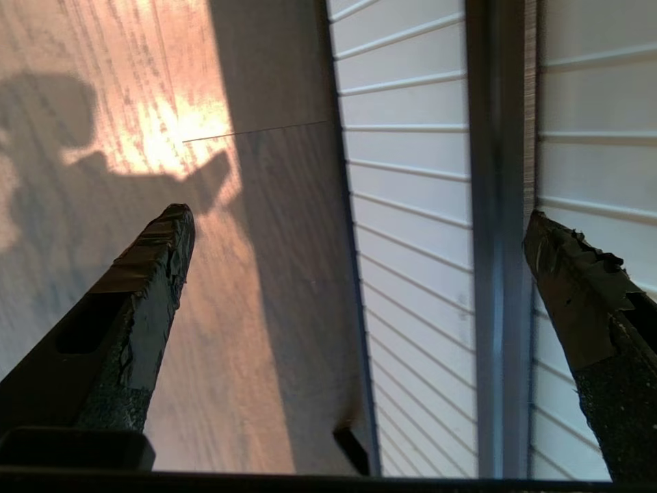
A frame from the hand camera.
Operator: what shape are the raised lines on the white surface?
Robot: They're long, thin, straight ridges running parallel to each other.
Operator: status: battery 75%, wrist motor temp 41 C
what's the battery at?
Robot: The battery is at 75%.
Operator: Depth estimate for the spot at <497, 206>, please. Answer in cm.
Robot: 14.4 centimeters
Operator: How much farther away does the spot at pixel <282, 372> sit than the spot at pixel <464, 237> (cm)?
Robot: 24.7 centimeters
Operator: Checking: how far is the spot at pixel <572, 133> from my camera right now (cm)?
Robot: 13.2 centimeters
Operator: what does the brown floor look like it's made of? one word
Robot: Wood
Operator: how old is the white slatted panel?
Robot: Can't tell its age from a photo.
Operator: Can you tell how far the spot at pixel <640, 397> is from the camera (cm)?
Robot: 7.8 centimeters
